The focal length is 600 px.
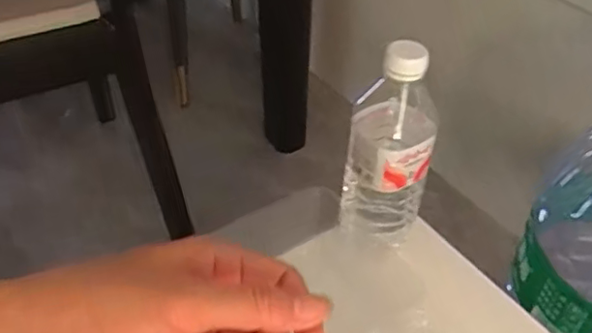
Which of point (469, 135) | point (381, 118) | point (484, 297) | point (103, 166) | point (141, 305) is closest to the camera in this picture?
point (141, 305)

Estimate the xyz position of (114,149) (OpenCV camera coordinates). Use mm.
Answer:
(-388, -36, 1288)

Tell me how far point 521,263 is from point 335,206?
11.27 inches

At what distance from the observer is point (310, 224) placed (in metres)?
0.570

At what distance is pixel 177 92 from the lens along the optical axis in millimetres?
1264

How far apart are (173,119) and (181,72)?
12.2 centimetres

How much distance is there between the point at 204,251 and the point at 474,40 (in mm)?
798

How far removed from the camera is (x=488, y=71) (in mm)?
953

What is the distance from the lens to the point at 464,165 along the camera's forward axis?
102.0 cm

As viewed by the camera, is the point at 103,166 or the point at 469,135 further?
the point at 103,166

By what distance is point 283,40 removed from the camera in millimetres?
1136

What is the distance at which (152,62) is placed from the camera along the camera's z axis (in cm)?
118.0

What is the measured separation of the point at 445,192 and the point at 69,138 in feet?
2.512

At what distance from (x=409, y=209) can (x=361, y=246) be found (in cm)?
9.4

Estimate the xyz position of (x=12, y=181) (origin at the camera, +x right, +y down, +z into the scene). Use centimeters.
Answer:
(-63.6, 3.4, 134.9)

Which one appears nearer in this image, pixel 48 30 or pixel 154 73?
pixel 48 30

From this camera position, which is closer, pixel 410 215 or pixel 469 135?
pixel 410 215

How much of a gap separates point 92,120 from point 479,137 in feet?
2.421

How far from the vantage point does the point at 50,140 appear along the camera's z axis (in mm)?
1254

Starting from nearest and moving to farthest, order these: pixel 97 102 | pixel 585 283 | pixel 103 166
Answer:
1. pixel 585 283
2. pixel 97 102
3. pixel 103 166

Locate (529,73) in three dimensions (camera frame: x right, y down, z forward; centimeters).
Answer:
(35.0, -14.0, 90.2)

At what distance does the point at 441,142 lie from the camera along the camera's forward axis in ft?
3.411

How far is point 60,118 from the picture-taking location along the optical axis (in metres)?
1.188
